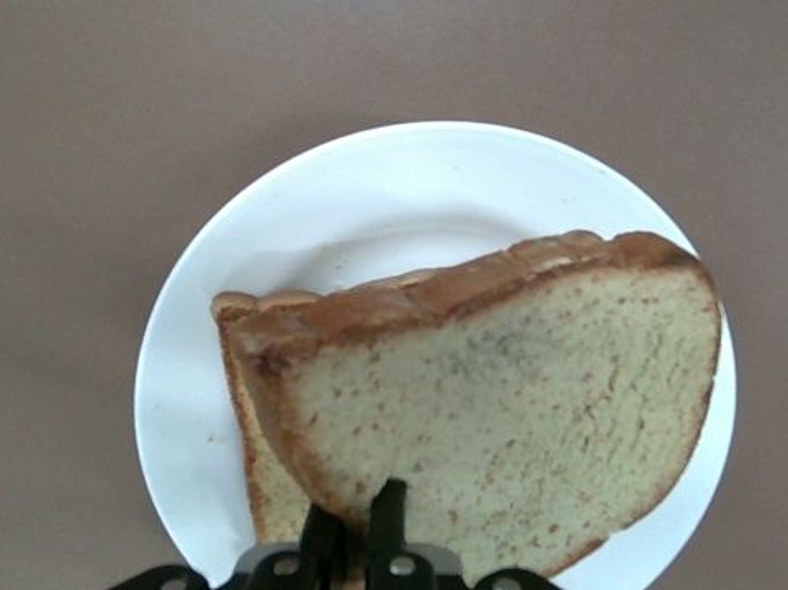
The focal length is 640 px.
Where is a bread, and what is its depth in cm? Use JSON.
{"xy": [528, 381], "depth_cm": 15.3}
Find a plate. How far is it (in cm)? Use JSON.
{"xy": [385, 201], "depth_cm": 22.4}
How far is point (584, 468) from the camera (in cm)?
17.4
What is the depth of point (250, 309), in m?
0.23
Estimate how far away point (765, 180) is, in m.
0.25
